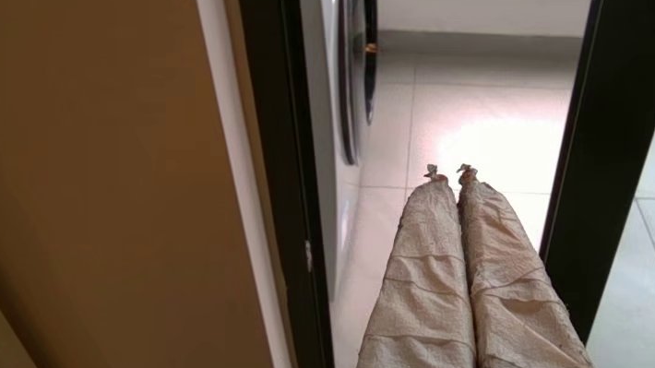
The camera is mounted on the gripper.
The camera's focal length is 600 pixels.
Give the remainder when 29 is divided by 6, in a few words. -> The remainder is 5
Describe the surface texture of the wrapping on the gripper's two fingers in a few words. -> Wrinkled, with a fine bumpy texture
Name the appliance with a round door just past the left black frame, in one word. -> Washer
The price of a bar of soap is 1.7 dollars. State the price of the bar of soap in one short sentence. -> The bar of soap costs 1.7 dollars.
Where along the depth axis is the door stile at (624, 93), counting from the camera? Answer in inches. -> 21.1
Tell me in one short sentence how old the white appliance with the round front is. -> I can't tell its age from the photo.
